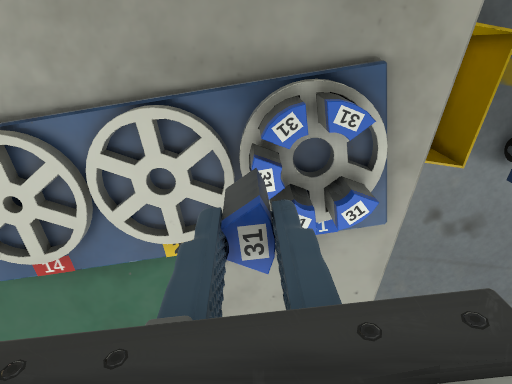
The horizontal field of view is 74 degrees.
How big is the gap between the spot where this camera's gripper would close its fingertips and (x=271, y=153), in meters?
0.10

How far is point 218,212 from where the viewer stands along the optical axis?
0.504 ft

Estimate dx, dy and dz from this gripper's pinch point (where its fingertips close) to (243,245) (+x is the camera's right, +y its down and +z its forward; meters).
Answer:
(-0.002, 0.008, -0.017)

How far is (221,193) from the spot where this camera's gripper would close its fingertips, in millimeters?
118

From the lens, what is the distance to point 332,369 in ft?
0.20

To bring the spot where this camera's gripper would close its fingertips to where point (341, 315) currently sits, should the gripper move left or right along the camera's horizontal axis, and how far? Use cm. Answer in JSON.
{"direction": "right", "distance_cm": 2.1}

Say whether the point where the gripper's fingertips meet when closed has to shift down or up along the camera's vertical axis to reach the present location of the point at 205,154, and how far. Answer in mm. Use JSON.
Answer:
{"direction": "up", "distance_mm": 43}

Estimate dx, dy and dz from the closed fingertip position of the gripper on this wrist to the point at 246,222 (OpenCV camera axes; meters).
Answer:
(0.000, -0.002, -0.021)

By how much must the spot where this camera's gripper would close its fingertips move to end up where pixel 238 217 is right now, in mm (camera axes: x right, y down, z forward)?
(-4, -4, -22)

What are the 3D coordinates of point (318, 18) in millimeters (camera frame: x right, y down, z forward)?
(46, -127, 249)

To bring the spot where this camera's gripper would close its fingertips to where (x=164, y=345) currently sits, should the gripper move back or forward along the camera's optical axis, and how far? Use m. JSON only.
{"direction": "back", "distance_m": 0.094}

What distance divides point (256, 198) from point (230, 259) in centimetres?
2.9

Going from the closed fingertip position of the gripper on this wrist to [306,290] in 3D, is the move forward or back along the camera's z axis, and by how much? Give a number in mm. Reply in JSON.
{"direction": "back", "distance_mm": 65}

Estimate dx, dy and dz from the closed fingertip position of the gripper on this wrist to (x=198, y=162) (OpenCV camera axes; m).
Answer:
(-0.043, -0.039, 0.114)

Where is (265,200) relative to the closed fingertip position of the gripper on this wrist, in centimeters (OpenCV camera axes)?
(0.8, -1.1, -0.8)

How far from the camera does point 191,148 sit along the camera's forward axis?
0.26 m

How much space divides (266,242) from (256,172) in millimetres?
42

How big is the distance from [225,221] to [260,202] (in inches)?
0.73

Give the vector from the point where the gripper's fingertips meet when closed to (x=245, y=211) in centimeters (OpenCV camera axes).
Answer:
(-0.1, -0.6, -2.1)

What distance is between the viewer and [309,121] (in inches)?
10.03
